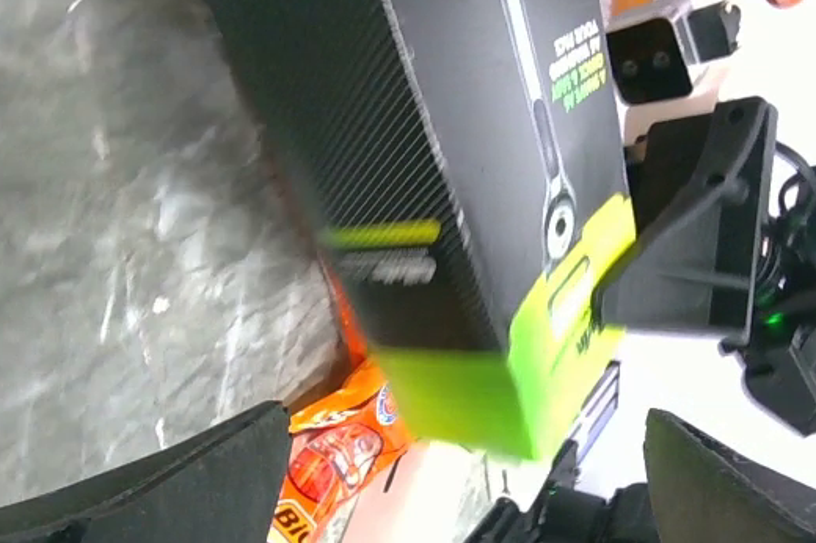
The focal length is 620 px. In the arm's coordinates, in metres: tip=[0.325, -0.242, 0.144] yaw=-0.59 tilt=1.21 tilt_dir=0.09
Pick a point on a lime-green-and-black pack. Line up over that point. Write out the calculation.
Lime-green-and-black pack: pixel (432, 99)
Spot straight below the gripper: (120, 352)
Gap right in the image ≈ 0.006 m
Gap up in the image ≈ 0.074 m
Image right, in the arm's axes = (cos(yaw), sin(yaw)) = (cos(-0.59), sin(-0.59)) = (0.831, -0.556)
Image up, in the arm's axes = (-sin(yaw), cos(yaw)) = (0.556, 0.831)
Move = gap right × image right + gap up × image up = 0.006 × (0.831, -0.556) + 0.074 × (0.556, 0.831) = (0.046, 0.058) m
Target = tip + move = (0.325, -0.242) + (0.046, 0.058) = (0.371, -0.184) m
Length of the move = √(0.046² + 0.058²) = 0.074 m
Lined up before moving (within 0.02 m)? 0.074 ≥ 0.02, so no
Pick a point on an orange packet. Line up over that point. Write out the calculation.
Orange packet: pixel (352, 435)
Spot straight below the gripper: (120, 352)
Gap right in the image ≈ 0.094 m
Gap up in the image ≈ -0.061 m
Image right, in the arm's axes = (cos(yaw), sin(yaw)) = (cos(-0.59), sin(-0.59)) = (0.831, -0.556)
Image up, in the arm's axes = (-sin(yaw), cos(yaw)) = (0.556, 0.831)
Move = gap right × image right + gap up × image up = 0.094 × (0.831, -0.556) + (-0.061) × (0.556, 0.831) = (0.044, -0.103) m
Target = tip + move = (0.325, -0.242) + (0.044, -0.103) = (0.369, -0.345) m
Length of the move = √(0.044² + (-0.103)²) = 0.112 m
Lined up before moving (within 0.02 m)? 0.112 ≥ 0.02, so no
